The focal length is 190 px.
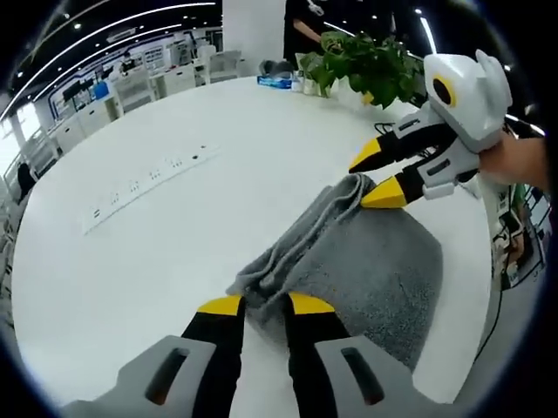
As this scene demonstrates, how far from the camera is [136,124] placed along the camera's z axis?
41.2 cm

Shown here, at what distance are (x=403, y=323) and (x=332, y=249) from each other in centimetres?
8.7

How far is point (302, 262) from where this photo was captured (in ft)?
0.46

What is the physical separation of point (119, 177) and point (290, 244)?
13.08 inches

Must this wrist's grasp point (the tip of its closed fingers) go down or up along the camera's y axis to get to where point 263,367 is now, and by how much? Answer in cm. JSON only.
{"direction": "down", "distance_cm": 8.1}

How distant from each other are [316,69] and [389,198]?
0.53 meters

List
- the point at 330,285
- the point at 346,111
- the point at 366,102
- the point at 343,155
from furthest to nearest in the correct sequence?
the point at 346,111, the point at 366,102, the point at 343,155, the point at 330,285

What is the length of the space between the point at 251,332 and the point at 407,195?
18.3 cm

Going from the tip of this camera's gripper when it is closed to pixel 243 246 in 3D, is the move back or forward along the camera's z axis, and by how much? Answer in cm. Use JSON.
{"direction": "forward", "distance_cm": 6.6}

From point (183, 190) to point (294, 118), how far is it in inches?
12.33

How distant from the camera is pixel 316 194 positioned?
0.800 feet

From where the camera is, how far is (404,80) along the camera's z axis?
1.076 ft

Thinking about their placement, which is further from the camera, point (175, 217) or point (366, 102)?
point (366, 102)

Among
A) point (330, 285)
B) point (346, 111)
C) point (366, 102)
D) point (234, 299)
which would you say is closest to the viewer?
point (234, 299)

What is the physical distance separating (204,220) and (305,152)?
205 millimetres

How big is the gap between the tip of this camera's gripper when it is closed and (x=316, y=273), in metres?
0.04

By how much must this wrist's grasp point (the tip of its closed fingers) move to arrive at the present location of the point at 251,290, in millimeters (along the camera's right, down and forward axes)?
(-13, 7, 3)

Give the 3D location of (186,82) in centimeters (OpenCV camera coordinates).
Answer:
(-110.8, -166.7, 173.5)

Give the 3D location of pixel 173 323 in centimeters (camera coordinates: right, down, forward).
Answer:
(-9.3, 10.4, 13.1)

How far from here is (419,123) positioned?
12.8 centimetres

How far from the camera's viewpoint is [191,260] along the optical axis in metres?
0.17

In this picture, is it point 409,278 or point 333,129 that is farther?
point 333,129

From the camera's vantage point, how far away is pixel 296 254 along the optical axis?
0.15m

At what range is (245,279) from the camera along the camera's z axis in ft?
0.43

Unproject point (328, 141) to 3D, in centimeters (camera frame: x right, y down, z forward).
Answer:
(11.2, -14.4, 34.3)

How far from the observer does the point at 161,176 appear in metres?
0.26

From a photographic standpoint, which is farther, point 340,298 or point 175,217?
point 175,217
